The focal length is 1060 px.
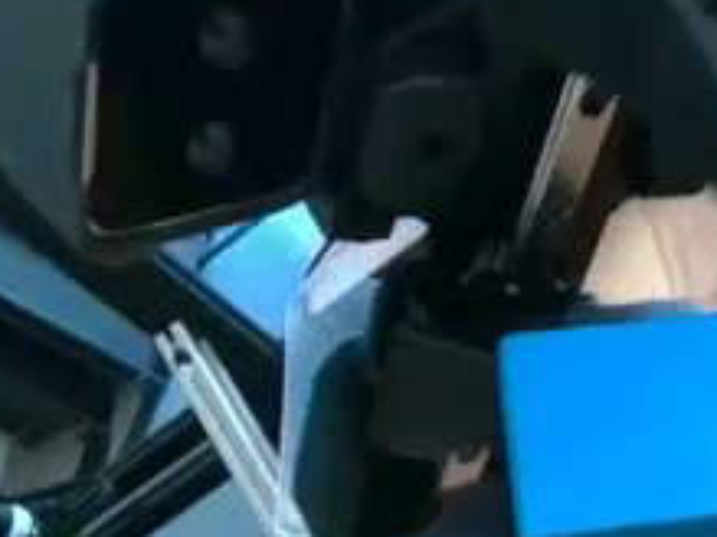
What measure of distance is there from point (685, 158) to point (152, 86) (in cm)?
7.2

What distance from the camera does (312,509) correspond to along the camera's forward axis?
21.1 centimetres

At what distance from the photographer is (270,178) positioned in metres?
0.17

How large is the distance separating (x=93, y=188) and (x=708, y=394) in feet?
0.30

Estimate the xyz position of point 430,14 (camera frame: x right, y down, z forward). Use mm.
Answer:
(12, -38, 166)

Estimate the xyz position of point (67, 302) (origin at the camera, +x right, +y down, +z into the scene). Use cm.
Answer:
(-78.3, 10.3, 315.8)

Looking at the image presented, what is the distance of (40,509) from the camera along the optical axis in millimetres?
783

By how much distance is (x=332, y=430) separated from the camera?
20.1cm

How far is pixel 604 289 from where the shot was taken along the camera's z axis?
0.56m

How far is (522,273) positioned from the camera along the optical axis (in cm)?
18.5

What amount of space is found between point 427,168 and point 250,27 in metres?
0.04

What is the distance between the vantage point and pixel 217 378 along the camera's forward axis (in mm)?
629

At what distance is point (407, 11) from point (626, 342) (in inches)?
3.13

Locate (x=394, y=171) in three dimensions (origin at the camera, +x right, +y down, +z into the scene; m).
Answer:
(0.007, -0.015, 0.174)

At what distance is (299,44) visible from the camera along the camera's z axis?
0.17 meters

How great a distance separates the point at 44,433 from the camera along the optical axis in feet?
10.98
